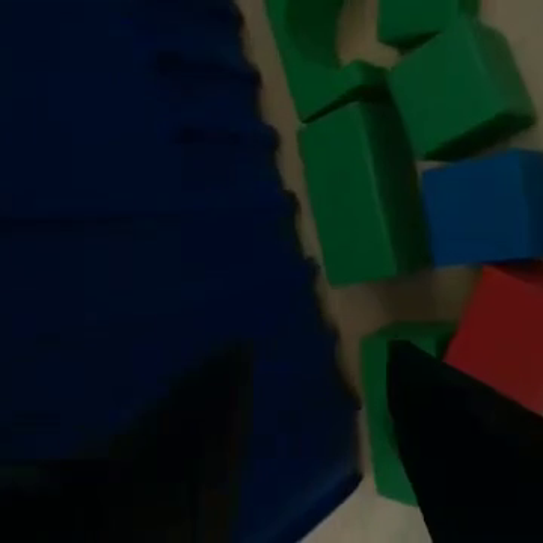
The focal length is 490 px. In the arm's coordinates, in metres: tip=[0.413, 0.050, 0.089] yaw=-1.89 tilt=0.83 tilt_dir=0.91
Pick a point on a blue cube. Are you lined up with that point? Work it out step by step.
Blue cube: at (490, 193)
Going straight down, the gripper lands at: (448, 325)
Offset right in the picture: about 0.012 m
Offset up in the picture: about 0.039 m
Picture right, in the arm's axes = (cos(yaw), sin(yaw)) = (cos(-1.89), sin(-1.89)) = (-0.314, -0.949)
Picture up, in the arm's axes = (-sin(yaw), cos(yaw)) = (0.949, -0.314)
Move = offset right * picture right + offset up * picture up = 0.012 * (-0.314, -0.949) + 0.039 * (0.949, -0.314) = (0.033, -0.024) m
New position = tip + move = (0.413, 0.050) + (0.033, -0.024) = (0.446, 0.026) m
Length of the move = sqrt(0.033^2 + (-0.024)^2) = 0.041 m
Lined up (within 0.02 m)? 0.041 >= 0.02, so no
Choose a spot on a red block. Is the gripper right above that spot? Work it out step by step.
Red block: at (537, 309)
Going straight down, the gripper lands at: (448, 325)
Offset right in the picture: about 0.026 m
Offset up in the picture: about 0.008 m
Picture right, in the arm's axes = (cos(yaw), sin(yaw)) = (cos(-1.89), sin(-1.89)) = (-0.314, -0.949)
Picture up, in the arm's axes = (-sin(yaw), cos(yaw)) = (0.949, -0.314)
Move = offset right * picture right + offset up * picture up = 0.026 * (-0.314, -0.949) + 0.008 * (0.949, -0.314) = (-0.001, -0.027) m
New position = tip + move = (0.413, 0.050) + (-0.001, -0.027) = (0.412, 0.023) m
Length of the move = sqrt((-0.001)^2 + (-0.027)^2) = 0.027 m
Lined up (within 0.02 m)? 0.027 >= 0.02, so no
